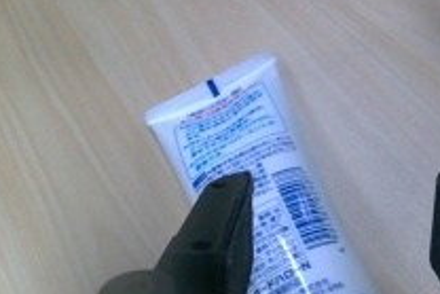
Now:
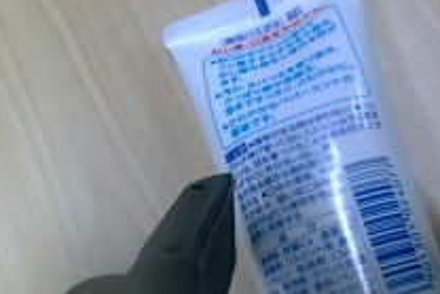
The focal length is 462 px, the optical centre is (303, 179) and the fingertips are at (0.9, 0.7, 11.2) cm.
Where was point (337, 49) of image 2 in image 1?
[263, 107]
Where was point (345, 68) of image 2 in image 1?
[269, 117]
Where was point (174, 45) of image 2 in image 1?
[153, 123]
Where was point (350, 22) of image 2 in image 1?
[271, 90]
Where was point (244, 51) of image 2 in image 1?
[202, 119]
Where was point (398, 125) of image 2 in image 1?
[314, 153]
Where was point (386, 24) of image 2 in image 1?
[300, 92]
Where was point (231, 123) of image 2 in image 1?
[195, 162]
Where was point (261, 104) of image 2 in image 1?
[214, 147]
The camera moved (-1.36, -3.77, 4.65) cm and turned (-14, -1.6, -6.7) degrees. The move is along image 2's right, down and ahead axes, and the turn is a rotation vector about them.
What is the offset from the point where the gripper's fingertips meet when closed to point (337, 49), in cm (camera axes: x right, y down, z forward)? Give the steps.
Match in image 1: (263, 107)
Lens distortion: small
Corrected for the turn = (263, 107) rotated by (14, 1.6, 6.7) degrees = (290, -19)
Disparity in y = -19 - 49 = -68 px
Pixels from centre = -19 - 179 = -198 px
Depth = (focal length · move down - pixels from centre · move ahead) / disparity = (462 · (-3.77) - (-198) · 4.65) / (-68) = (-1741.74 - (-920.7)) / (-68) = -821.04 / (-68) = 12.1 cm
Right of the camera = (x - centre x) · depth / focal length = (337 - 303) · 12.1 / 462 = 0.9 cm
Down from the camera = (y - centre y) · depth / focal length = (49 - 179) · 12.1 / 462 = -3.4 cm
Offset = (right, down, depth) - fingertips = (0.9, -3.4, 12.1) - (0.9, 0.7, 11.2) = (0.0, -4.1, 0.9) cm
Would the fingertips close on that exact spot? no
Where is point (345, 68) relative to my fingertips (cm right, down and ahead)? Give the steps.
Match in image 1: (269, 117)
Lens distortion: small
Corrected for the turn = (269, 117) rotated by (14, 1.6, 6.7) degrees = (295, -7)
Disparity in y = -7 - 68 = -75 px
Pixels from centre = -7 - 179 = -186 px
Depth = (focal length · move down - pixels from centre · move ahead) / disparity = (462 · (-3.77) - (-186) · 4.65) / (-75) = (-1741.74 - (-864.9)) / (-75) = -876.84 / (-75) = 11.7 cm
Right of the camera = (x - centre x) · depth / focal length = (345 - 303) · 11.7 / 462 = 1.1 cm
Down from the camera = (y - centre y) · depth / focal length = (68 - 179) · 11.7 / 462 = -2.8 cm
Offset = (right, down, depth) - fingertips = (1.1, -2.8, 11.7) - (0.9, 0.7, 11.2) = (0.2, -3.5, 0.5) cm
Would the fingertips close on that exact spot? no
